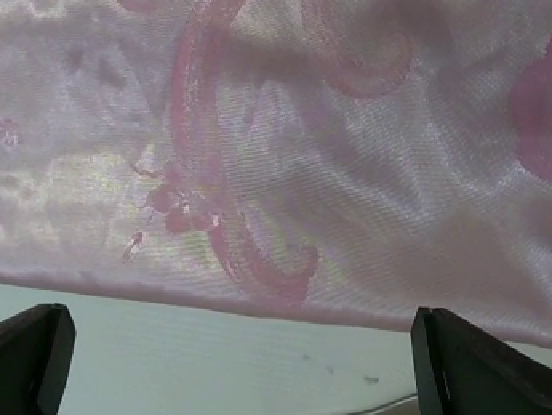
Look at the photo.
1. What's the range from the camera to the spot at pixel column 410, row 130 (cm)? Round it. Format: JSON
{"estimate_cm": 19}
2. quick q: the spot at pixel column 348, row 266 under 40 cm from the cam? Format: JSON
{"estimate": true}
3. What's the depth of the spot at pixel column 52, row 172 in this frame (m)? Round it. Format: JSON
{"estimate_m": 0.22}
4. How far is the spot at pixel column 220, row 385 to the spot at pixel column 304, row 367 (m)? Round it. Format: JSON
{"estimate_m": 0.04}
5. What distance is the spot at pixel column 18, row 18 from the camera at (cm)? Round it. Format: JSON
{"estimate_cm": 20}
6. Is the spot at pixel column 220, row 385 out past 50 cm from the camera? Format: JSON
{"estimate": false}
